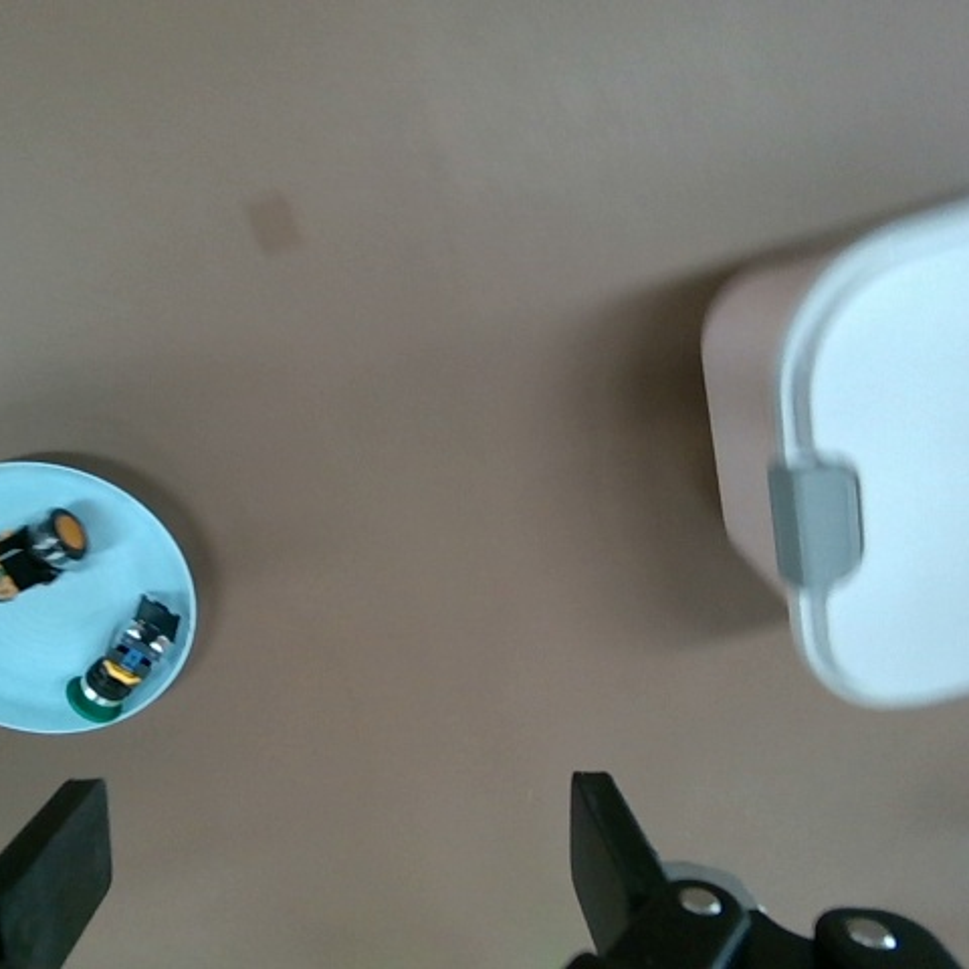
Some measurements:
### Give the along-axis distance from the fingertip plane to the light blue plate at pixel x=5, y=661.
343 millimeters

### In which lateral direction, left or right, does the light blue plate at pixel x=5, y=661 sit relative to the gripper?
left

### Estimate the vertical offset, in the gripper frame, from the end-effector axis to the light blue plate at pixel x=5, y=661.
79 millimeters down

